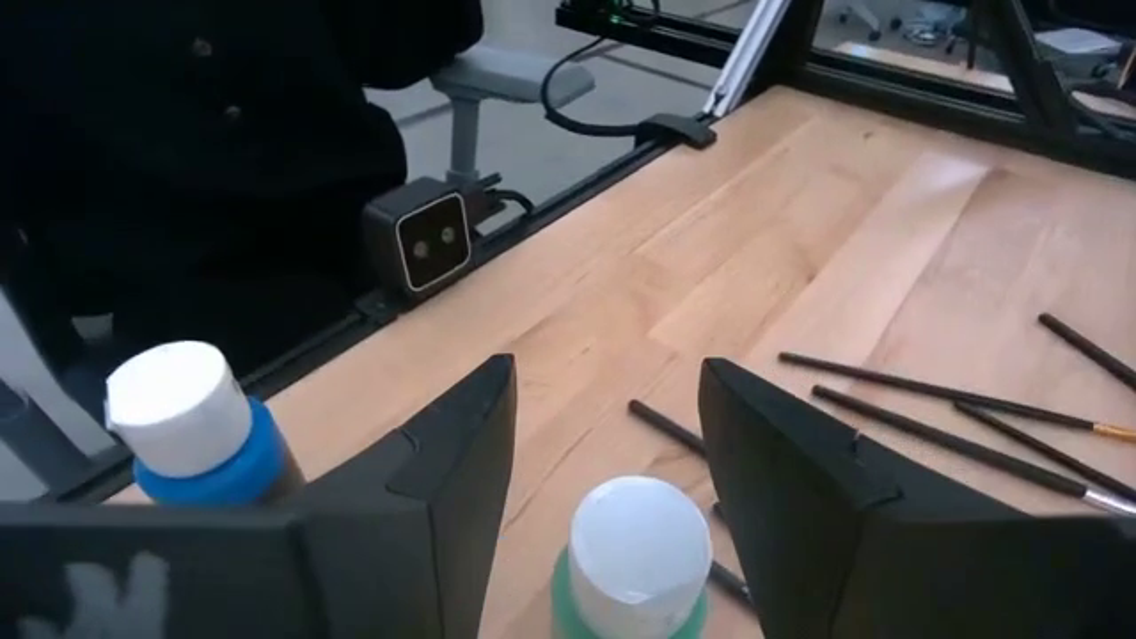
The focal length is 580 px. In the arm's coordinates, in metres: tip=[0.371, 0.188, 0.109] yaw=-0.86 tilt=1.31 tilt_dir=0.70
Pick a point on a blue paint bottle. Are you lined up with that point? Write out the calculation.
Blue paint bottle: at (192, 432)
Spot straight below the gripper: (611, 479)
Gap right in the image: about -0.088 m
Gap up in the image: about 0.006 m
Image right, in the arm's axes = (cos(yaw), sin(yaw)) = (cos(-0.86), sin(-0.86)) = (0.652, -0.758)
Image up, in the arm's axes = (-sin(yaw), cos(yaw)) = (0.758, 0.652)
Move = gap right * image right + gap up * image up = -0.088 * (0.652, -0.758) + 0.006 * (0.758, 0.652) = (-0.053, 0.071) m
New position = tip + move = (0.371, 0.188) + (-0.053, 0.071) = (0.318, 0.259) m
Distance to move = sqrt((-0.053)^2 + 0.071^2) = 0.089 m
Lined up (within 0.02 m)? 0.089 >= 0.02, so no
